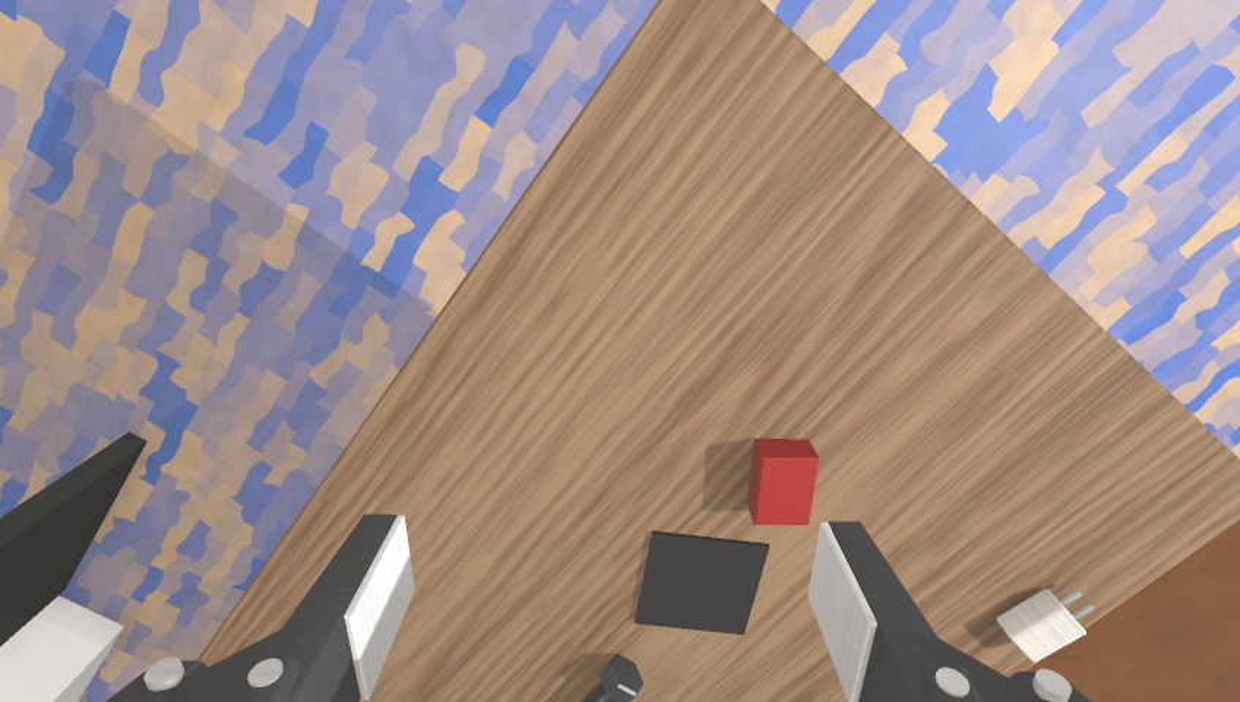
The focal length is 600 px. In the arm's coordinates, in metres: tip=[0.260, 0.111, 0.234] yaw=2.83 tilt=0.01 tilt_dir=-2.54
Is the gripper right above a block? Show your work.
Block: pixel (781, 481)
Spot straight below the gripper: (615, 264)
Gap right in the image ~ 0.114 m
Gap up in the image ~ -0.139 m
Image right, in the arm's axes = (cos(yaw), sin(yaw)) = (cos(2.83), sin(2.83)) = (-0.952, 0.307)
Image up, in the arm's axes = (-sin(yaw), cos(yaw)) = (-0.307, -0.952)
Move = gap right * image right + gap up * image up = 0.114 * (-0.952, 0.307) + (-0.139) * (-0.307, -0.952) = (-0.066, 0.167) m
New position = tip + move = (0.260, 0.111) + (-0.066, 0.167) = (0.194, 0.278) m
Length of the move = sqrt((-0.066)**2 + 0.167**2) = 0.180 m
Lined up (within 0.02 m)? 0.180 >= 0.02, so no
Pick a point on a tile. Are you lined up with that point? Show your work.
Tile: pixel (699, 582)
Spot straight below the gripper: (615, 264)
Gap right in the image ~ 0.070 m
Gap up in the image ~ -0.249 m
Image right, in the arm's axes = (cos(yaw), sin(yaw)) = (cos(2.83), sin(2.83)) = (-0.952, 0.307)
Image up, in the arm's axes = (-sin(yaw), cos(yaw)) = (-0.307, -0.952)
Move = gap right * image right + gap up * image up = 0.070 * (-0.952, 0.307) + (-0.249) * (-0.307, -0.952) = (0.010, 0.259) m
New position = tip + move = (0.260, 0.111) + (0.010, 0.259) = (0.270, 0.370) m
Length of the move = sqrt(0.010**2 + 0.259**2) = 0.259 m
Lined up (within 0.02 m)? 0.259 >= 0.02, so no
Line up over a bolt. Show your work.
Bolt: pixel (616, 682)
Spot straight below the gripper: (615, 264)
Gap right in the image ~ 0.007 m
Gap up in the image ~ -0.326 m
Image right, in the arm's axes = (cos(yaw), sin(yaw)) = (cos(2.83), sin(2.83)) = (-0.952, 0.307)
Image up, in the arm's axes = (-sin(yaw), cos(yaw)) = (-0.307, -0.952)
Move = gap right * image right + gap up * image up = 0.007 * (-0.952, 0.307) + (-0.326) * (-0.307, -0.952) = (0.093, 0.313) m
New position = tip + move = (0.260, 0.111) + (0.093, 0.313) = (0.353, 0.424) m
Length of the move = sqrt(0.093**2 + 0.313**2) = 0.327 m
Lined up to begin with (within 0.02 m)? 0.327 >= 0.02, so no
